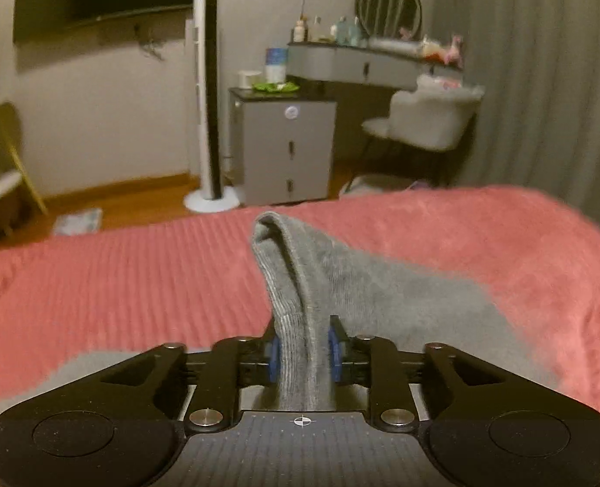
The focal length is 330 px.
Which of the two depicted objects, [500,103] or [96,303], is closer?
[96,303]

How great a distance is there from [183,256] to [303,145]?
1.136m

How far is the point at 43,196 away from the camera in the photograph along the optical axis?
1.411 meters

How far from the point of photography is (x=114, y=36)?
117.3 centimetres

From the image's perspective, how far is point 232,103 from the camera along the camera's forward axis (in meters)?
1.381

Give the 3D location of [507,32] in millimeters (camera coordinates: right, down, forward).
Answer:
(984, -1006, 1061)

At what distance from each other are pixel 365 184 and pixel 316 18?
0.946 metres

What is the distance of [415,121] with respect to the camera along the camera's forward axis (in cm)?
127.8

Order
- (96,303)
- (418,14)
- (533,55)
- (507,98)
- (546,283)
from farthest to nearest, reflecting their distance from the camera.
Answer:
(418,14) → (507,98) → (533,55) → (546,283) → (96,303)

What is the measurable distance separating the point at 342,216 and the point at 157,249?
25.6cm

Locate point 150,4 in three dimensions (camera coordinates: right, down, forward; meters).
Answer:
(-0.702, -1.120, 1.099)

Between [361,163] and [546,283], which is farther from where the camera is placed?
[361,163]

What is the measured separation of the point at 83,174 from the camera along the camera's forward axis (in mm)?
1474

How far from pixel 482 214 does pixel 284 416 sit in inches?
22.32

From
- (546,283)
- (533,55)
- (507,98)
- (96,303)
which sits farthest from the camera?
(507,98)

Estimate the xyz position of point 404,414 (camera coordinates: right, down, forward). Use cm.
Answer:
(2.3, 3.7, 6.1)

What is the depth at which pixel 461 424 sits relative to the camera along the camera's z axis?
0.175 ft

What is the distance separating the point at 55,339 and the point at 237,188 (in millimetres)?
1376

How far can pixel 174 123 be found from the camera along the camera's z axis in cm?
156.4

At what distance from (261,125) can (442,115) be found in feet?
2.549

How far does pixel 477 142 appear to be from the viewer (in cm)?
145.4

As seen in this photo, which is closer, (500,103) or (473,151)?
(500,103)

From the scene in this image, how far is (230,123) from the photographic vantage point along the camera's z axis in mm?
1456
